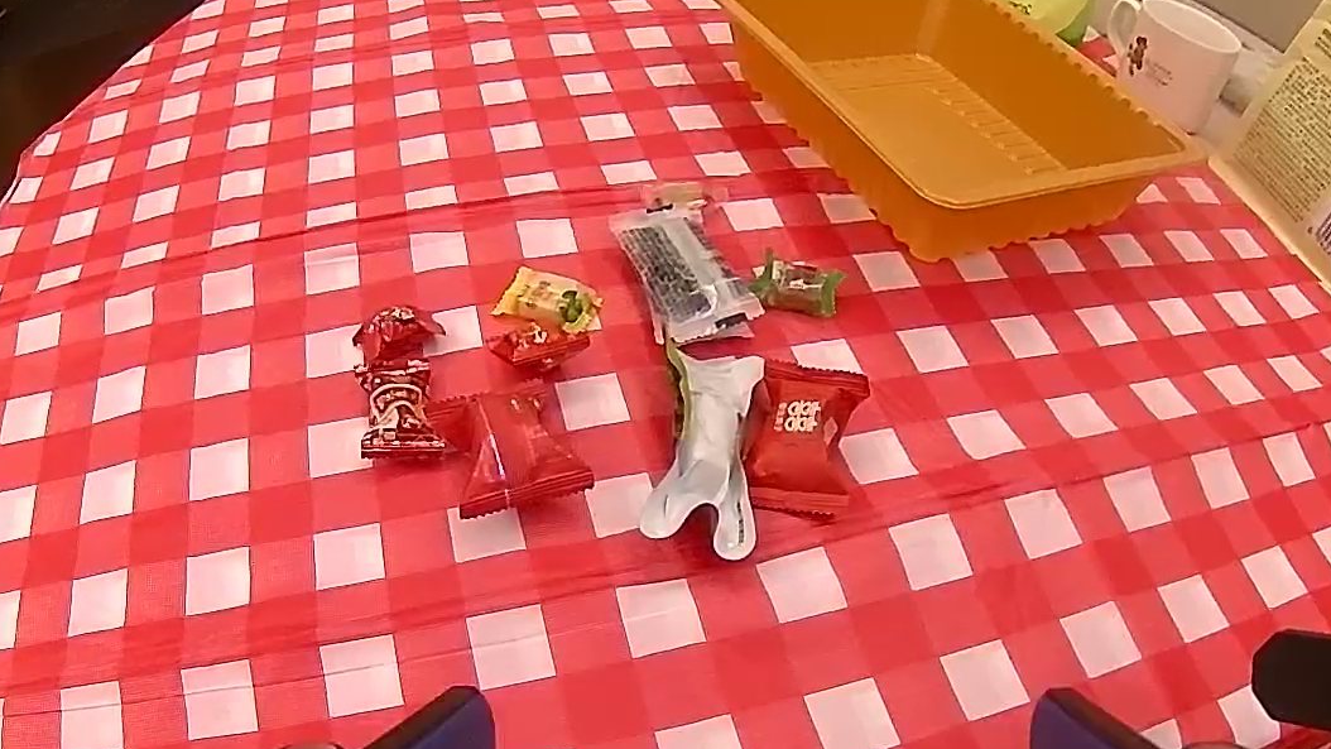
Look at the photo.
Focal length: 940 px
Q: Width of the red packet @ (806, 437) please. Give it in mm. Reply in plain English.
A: The width across the red packet @ (806, 437) works out to 39 mm.
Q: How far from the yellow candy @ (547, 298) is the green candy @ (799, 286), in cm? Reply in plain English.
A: The green candy @ (799, 286) and the yellow candy @ (547, 298) sit about 12.1 cm from each other.
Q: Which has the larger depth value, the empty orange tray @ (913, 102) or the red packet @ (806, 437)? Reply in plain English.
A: Checking the empty orange tray @ (913, 102) against the red packet @ (806, 437), the farther from the camera turns out to be the empty orange tray.
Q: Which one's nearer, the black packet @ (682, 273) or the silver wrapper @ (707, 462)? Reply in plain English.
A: Of the black packet @ (682, 273) and the silver wrapper @ (707, 462), the camera is closer to the silver wrapper.
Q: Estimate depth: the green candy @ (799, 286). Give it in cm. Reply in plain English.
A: The depth of the green candy @ (799, 286) is 44.9 cm.
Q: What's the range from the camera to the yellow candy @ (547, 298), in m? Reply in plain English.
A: The range from the camera to the yellow candy @ (547, 298) is 0.421 m.
